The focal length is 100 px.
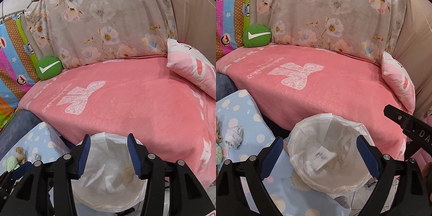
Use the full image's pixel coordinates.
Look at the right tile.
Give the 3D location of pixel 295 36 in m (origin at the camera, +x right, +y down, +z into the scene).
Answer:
(-0.269, -0.709, 0.803)

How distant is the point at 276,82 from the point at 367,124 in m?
0.394

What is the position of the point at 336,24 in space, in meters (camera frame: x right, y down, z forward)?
(0.114, -0.679, 0.619)

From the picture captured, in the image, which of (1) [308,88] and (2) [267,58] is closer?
(1) [308,88]

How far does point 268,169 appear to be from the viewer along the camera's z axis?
0.236ft

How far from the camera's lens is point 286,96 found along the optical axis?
366mm

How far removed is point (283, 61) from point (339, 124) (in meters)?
0.508

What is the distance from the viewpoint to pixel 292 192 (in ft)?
0.577

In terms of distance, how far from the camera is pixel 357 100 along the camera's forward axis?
39.6 cm

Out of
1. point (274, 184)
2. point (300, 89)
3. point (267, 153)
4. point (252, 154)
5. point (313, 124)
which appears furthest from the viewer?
point (300, 89)

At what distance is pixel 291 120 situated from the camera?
42.8 centimetres

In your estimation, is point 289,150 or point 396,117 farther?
point 289,150

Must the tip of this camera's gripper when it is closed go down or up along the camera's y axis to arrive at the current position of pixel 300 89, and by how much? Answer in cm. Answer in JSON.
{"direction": "up", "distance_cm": 10.7}

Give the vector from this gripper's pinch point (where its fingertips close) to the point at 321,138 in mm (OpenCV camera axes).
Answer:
(-3, 90, 278)

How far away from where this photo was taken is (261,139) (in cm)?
25.5

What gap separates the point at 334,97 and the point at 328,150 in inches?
9.28

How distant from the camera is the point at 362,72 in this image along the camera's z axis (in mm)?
602

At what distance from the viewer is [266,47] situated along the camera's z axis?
767 mm

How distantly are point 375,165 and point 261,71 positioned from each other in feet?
1.882

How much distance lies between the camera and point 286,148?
27.7cm

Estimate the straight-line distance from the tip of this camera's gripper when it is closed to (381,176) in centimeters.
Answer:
9.2

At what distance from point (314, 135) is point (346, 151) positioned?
0.143m

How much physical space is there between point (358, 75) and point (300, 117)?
0.402m

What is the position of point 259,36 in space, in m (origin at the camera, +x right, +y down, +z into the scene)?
(-0.683, -0.787, 0.736)

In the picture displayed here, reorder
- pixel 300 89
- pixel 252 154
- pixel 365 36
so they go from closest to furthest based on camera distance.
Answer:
1. pixel 252 154
2. pixel 300 89
3. pixel 365 36

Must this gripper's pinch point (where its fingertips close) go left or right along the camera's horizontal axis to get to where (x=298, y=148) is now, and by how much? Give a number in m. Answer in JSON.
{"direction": "left", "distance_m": 0.066}
